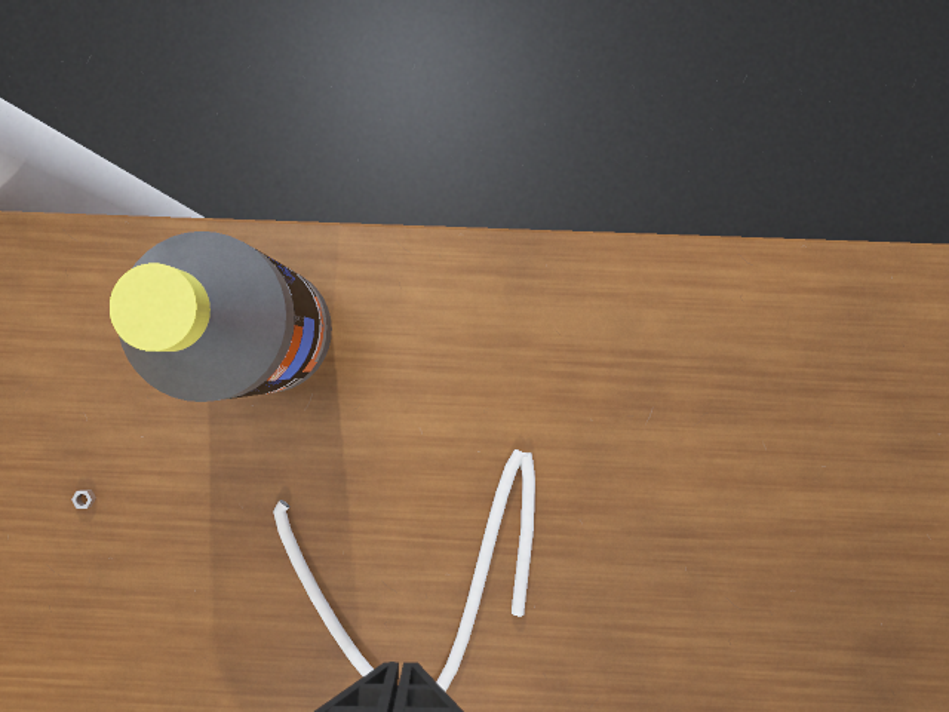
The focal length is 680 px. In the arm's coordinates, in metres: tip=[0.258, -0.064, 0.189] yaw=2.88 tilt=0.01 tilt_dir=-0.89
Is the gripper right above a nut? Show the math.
Nut: at (80, 503)
Where the gripper would land: (436, 483)
Offset right in the picture ~ -0.195 m
Offset up in the picture ~ -0.013 m
Picture right, in the arm's axes = (cos(yaw), sin(yaw)) = (cos(2.88), sin(2.88)) = (-0.966, 0.259)
Picture up, in the arm's axes = (-sin(yaw), cos(yaw)) = (-0.259, -0.966)
Move = offset right * picture right + offset up * picture up = -0.195 * (-0.966, 0.259) + (-0.013) * (-0.259, -0.966) = (0.192, -0.038) m
Goal = tip + move = (0.258, -0.064) + (0.192, -0.038) = (0.450, -0.102) m
Length of the move = sqrt(0.192**2 + (-0.038)**2) = 0.196 m
Lined up (within 0.02 m)? 0.196 >= 0.02, so no
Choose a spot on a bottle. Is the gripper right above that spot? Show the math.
Bottle: at (218, 319)
Where the gripper would land: (436, 483)
Offset right in the picture ~ -0.077 m
Offset up in the picture ~ 0.081 m
Picture right, in the arm's axes = (cos(yaw), sin(yaw)) = (cos(2.88), sin(2.88)) = (-0.966, 0.259)
Picture up, in the arm's axes = (-sin(yaw), cos(yaw)) = (-0.259, -0.966)
Move = offset right * picture right + offset up * picture up = -0.077 * (-0.966, 0.259) + 0.081 * (-0.259, -0.966) = (0.053, -0.098) m
Goal = tip + move = (0.258, -0.064) + (0.053, -0.098) = (0.311, -0.162) m
Length of the move = sqrt(0.053**2 + (-0.098)**2) = 0.111 m
Lined up (within 0.02 m)? 0.111 >= 0.02, so no
